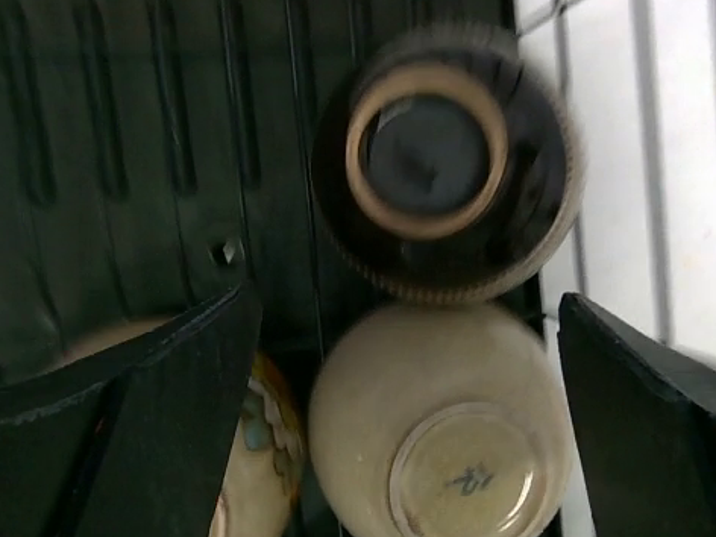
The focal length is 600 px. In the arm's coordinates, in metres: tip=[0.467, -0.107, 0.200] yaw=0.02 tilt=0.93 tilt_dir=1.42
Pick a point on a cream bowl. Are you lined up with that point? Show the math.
Cream bowl: pixel (442, 430)
Where the gripper would land if lowered straight down: (351, 277)
Error right in the picture ~ 0.024 m
Error up in the picture ~ -0.050 m
Picture right, in the arm's axes = (cos(yaw), sin(yaw)) = (cos(0.02), sin(0.02)) = (1.000, 0.020)
Picture up, in the arm's axes = (-sin(yaw), cos(yaw)) = (-0.020, 1.000)
Move = error right * picture right + error up * picture up = 0.024 * (1.000, 0.020) + (-0.050) * (-0.020, 1.000) = (0.025, -0.050) m
Goal = tip + move = (0.467, -0.107) + (0.025, -0.050) = (0.492, -0.157) m
Distance to move = sqrt(0.025**2 + (-0.050)**2) = 0.056 m
Lined up (within 0.02 m)? 0.056 >= 0.02, so no
